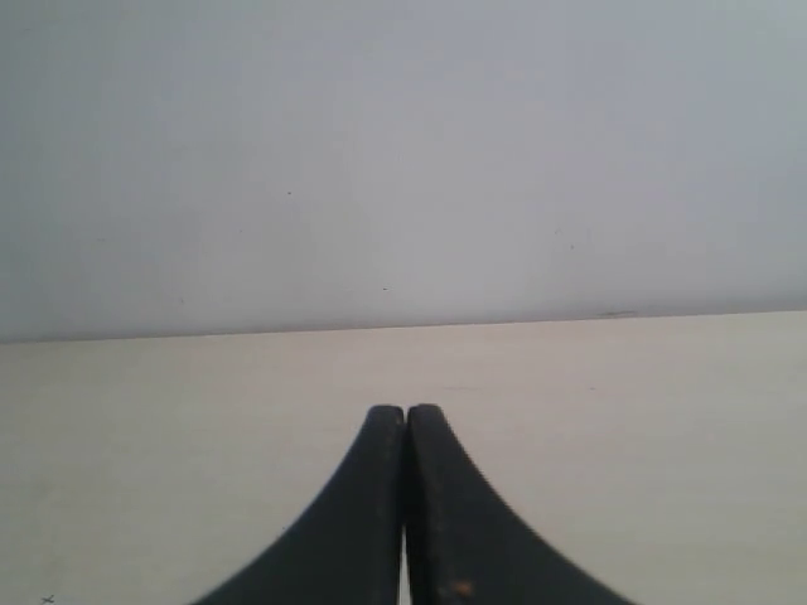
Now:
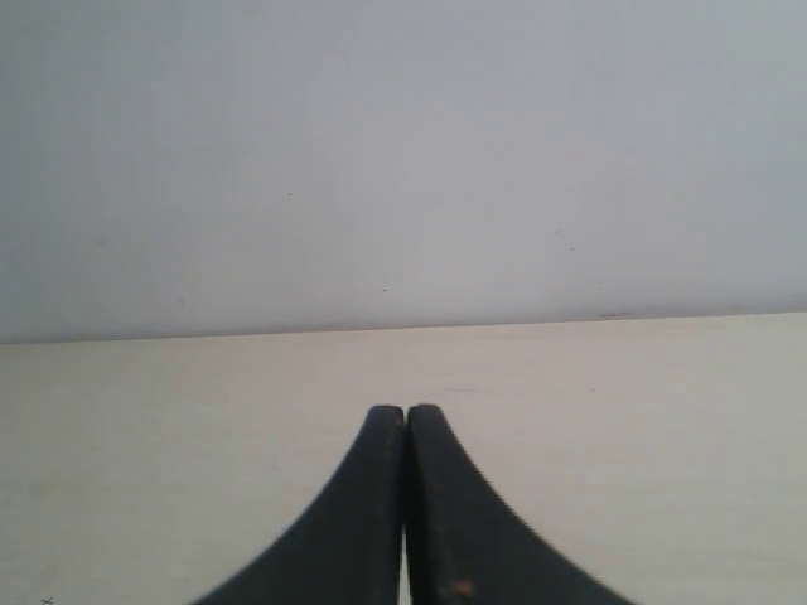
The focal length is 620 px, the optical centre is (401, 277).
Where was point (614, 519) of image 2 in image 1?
[613, 518]
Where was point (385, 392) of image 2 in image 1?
[384, 392]
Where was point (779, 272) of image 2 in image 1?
[779, 270]
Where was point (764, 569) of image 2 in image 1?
[763, 567]
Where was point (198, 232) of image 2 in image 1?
[198, 231]
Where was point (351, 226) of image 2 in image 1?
[350, 225]
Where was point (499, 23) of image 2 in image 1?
[498, 21]
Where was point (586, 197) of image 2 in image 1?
[586, 195]
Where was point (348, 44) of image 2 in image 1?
[347, 43]
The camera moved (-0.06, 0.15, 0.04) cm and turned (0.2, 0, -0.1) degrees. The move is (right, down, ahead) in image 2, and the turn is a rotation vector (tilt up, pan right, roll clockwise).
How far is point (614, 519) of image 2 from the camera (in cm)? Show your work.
In image 1: (613, 518)
Lens distortion: small
Corrected for the turn = (613, 518) rotated by (-0.2, 0, 0.1) degrees = (613, 521)
Shift in y = 521 - 519 = 2 px, too small to triangulate
Depth ~ 41.7 cm
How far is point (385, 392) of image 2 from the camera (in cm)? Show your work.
In image 1: (384, 392)
Lens distortion: small
Corrected for the turn = (384, 392) rotated by (-0.2, 0, 0.1) degrees = (384, 394)
Shift in y = 394 - 392 = 2 px, too small to triangulate
Depth ~ 59.3 cm
